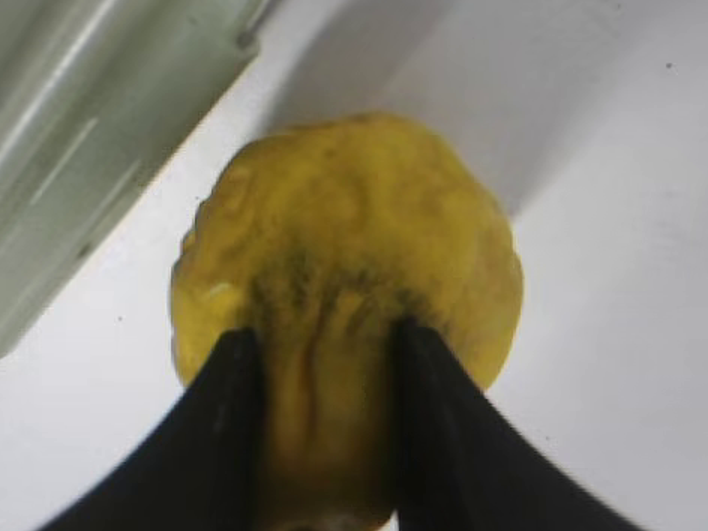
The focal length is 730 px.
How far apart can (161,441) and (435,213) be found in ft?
0.219

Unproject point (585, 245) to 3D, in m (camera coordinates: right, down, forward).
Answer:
(0.060, -0.005, 0.193)

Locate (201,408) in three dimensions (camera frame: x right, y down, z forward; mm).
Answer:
(-19, 18, 92)

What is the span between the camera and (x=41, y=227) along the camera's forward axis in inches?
5.07

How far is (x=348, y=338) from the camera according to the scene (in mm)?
117

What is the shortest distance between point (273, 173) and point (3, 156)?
4.5cm

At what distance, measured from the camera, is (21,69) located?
11.3 centimetres

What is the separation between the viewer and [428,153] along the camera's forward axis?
0.142 m

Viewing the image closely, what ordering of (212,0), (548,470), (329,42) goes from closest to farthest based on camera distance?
1. (548,470)
2. (212,0)
3. (329,42)

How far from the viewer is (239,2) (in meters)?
0.110

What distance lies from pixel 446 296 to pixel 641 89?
8.1cm

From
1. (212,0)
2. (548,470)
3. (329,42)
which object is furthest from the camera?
(329,42)

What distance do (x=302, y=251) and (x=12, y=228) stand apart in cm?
5.2

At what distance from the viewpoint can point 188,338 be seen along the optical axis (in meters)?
0.130

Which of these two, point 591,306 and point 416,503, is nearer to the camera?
point 416,503

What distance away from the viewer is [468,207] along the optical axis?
0.139 metres

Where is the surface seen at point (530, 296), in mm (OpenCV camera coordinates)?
(47, 8, 200)

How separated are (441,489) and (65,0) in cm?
8.6

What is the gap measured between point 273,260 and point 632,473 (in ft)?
0.516

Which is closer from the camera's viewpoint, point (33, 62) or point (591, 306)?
point (33, 62)

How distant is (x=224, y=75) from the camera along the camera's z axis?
11.9 cm

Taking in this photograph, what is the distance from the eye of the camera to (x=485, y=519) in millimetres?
71
